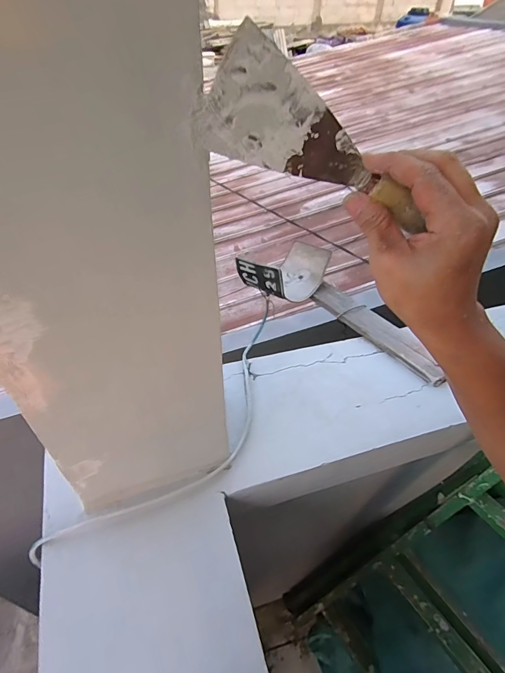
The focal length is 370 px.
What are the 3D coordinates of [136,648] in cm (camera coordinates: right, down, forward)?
(-12.0, 32.3, 38.6)

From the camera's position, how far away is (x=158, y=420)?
1.414 ft

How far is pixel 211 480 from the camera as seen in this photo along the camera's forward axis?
1.664ft

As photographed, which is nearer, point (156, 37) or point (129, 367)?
point (156, 37)

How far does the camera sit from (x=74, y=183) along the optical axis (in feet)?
0.812

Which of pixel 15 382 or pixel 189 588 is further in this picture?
pixel 189 588

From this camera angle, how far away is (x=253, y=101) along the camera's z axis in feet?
0.749

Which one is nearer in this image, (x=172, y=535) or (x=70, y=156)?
(x=70, y=156)

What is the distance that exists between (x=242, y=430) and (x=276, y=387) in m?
0.101

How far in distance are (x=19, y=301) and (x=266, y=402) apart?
40.2cm

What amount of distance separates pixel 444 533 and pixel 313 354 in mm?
663

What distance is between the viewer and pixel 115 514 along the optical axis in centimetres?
47.3

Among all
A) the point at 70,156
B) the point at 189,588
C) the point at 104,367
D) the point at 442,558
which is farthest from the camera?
the point at 442,558

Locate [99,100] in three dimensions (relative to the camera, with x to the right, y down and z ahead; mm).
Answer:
(-92, -142, 226)

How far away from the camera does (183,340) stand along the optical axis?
35.8 centimetres

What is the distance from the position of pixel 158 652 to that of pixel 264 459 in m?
0.242

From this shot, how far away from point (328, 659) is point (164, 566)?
83.8 centimetres

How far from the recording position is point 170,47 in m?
0.212

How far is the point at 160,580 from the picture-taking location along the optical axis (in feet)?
1.422

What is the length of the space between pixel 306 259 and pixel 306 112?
23.46 inches

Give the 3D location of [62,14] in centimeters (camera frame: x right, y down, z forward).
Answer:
(-10.1, -17.0, 19.8)

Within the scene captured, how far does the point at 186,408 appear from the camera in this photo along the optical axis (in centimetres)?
43.3

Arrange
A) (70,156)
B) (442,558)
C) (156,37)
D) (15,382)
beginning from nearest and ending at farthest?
(156,37)
(70,156)
(15,382)
(442,558)
